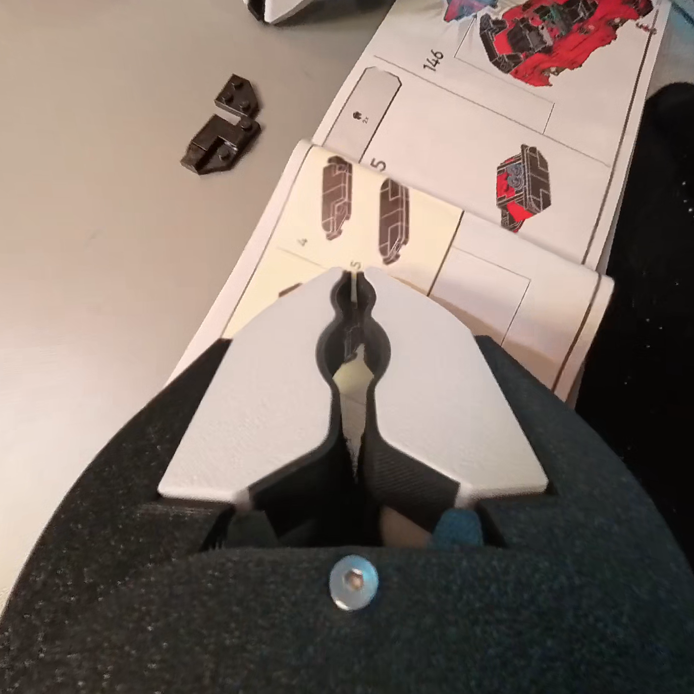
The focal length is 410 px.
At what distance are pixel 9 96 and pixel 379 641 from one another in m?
0.217

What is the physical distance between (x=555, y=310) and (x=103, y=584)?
0.482ft

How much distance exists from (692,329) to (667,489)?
0.195 ft

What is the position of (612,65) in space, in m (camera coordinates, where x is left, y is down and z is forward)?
(-0.128, -0.138, 0.179)

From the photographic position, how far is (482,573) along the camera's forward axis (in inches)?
2.13

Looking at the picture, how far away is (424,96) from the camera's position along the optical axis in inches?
6.55

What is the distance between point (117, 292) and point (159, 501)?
0.347 ft

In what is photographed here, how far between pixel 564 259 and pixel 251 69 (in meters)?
0.152

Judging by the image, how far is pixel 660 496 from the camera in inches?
5.76

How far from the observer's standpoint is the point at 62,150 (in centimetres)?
15.2

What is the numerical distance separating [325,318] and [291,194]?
0.208ft

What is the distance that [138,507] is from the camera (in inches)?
2.60

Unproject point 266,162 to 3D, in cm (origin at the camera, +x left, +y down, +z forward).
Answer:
(3.3, -7.7, 15.8)

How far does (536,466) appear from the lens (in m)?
0.069

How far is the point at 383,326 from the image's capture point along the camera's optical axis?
0.098m

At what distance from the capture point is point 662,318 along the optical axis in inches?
6.10

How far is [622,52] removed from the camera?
7.11 inches

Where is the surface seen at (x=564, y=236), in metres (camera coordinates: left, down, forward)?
(-0.090, -0.047, 0.161)
